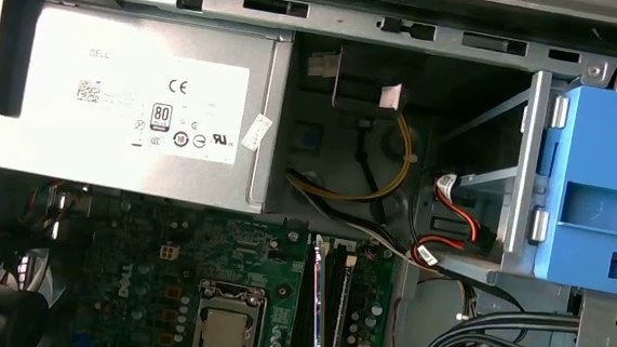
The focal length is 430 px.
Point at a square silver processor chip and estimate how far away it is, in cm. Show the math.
Pixel: (224, 329)
Edge pixels: (203, 329), (244, 337)
Apparent size = sqrt((244 - 203)^2 + (337 - 329)^2) = 42 px
Actual size ≈ 3.2 cm
Depth = focal length * actual size / apparent size = 430 * 3.2 / 42 = 32.8 cm
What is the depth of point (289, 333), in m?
0.329
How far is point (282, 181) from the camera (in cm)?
29.1
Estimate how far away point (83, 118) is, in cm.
18.8
